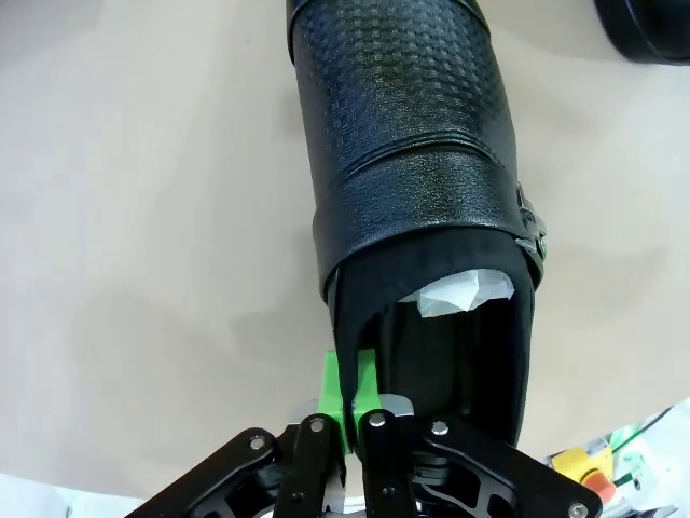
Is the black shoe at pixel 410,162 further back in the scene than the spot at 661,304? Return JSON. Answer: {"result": false}
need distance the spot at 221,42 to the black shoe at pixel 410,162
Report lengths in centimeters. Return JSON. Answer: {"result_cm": 12.4}
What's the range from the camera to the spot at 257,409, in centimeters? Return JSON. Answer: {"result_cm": 22.2}
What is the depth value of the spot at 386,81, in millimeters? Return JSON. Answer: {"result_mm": 113}
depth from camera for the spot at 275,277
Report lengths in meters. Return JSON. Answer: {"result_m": 0.198}
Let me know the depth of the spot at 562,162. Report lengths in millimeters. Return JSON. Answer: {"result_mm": 186}
